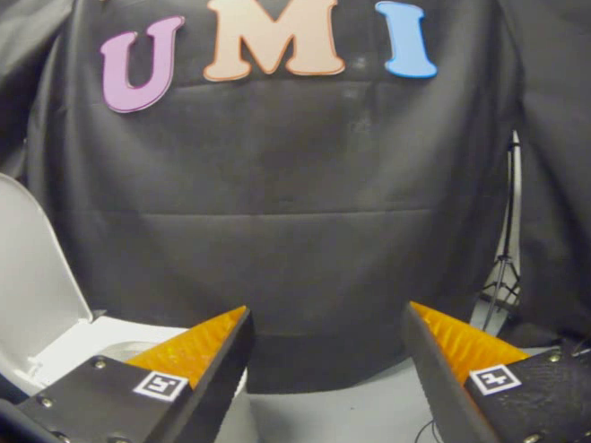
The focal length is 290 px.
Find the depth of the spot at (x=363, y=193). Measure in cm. about 74.1 centimetres
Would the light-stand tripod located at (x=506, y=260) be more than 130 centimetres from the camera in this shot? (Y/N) N
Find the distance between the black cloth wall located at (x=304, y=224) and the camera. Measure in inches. about 30.3 inches
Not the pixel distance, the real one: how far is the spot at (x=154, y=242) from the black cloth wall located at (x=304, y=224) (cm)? about 45.1 centimetres
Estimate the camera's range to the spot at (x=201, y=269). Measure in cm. about 81.6 centimetres
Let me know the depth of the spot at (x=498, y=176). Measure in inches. about 30.4 inches
